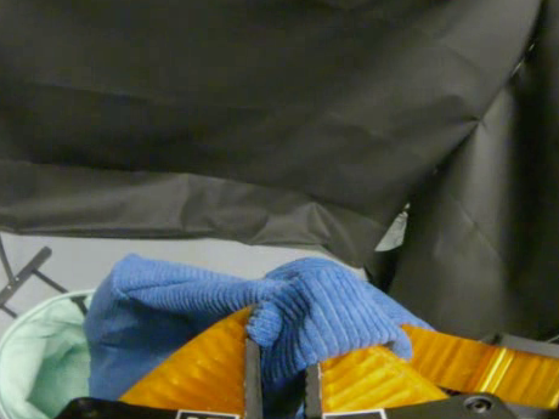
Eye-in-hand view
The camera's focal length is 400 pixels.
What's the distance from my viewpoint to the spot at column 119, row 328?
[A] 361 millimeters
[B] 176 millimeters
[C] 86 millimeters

[B]

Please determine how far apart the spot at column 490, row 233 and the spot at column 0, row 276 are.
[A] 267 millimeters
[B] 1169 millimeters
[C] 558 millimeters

[B]

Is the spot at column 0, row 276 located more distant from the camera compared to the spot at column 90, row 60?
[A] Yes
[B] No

[A]

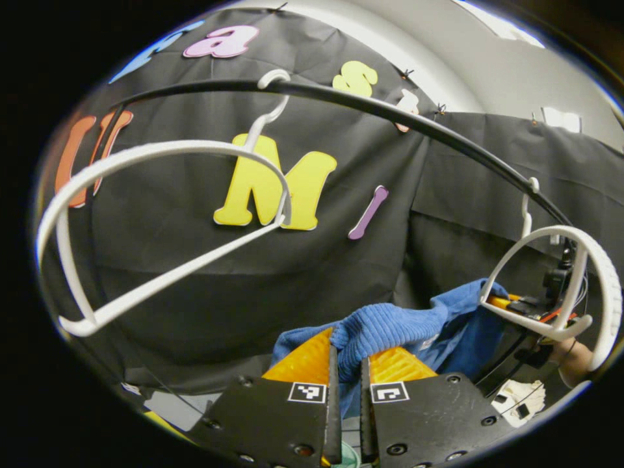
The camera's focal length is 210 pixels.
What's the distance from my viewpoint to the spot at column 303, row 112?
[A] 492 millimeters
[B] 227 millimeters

[A]

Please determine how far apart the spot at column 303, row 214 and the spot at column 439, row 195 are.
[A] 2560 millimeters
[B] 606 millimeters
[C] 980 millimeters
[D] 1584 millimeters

[B]

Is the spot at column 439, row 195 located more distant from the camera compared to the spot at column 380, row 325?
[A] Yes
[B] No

[A]

